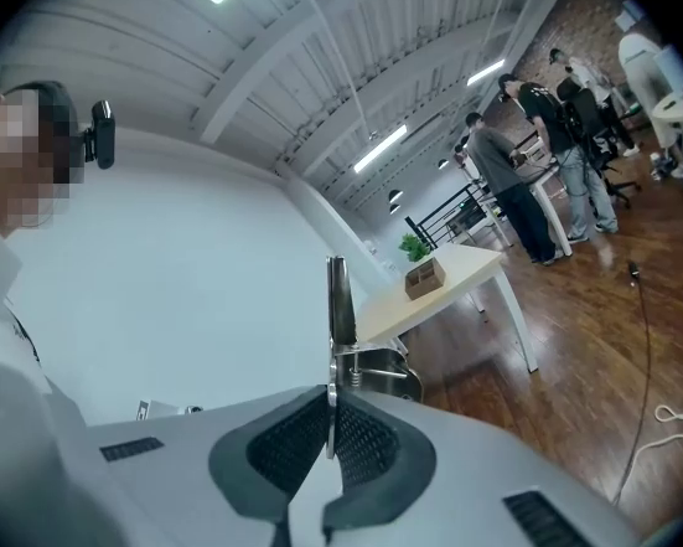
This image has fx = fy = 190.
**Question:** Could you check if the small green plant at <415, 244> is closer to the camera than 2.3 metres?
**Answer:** Yes.

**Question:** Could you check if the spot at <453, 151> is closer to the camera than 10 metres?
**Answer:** Yes.

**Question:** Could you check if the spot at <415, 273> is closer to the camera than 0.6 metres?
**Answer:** No.

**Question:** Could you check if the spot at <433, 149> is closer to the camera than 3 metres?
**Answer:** No.

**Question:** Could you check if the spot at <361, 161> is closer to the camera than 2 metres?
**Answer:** No.

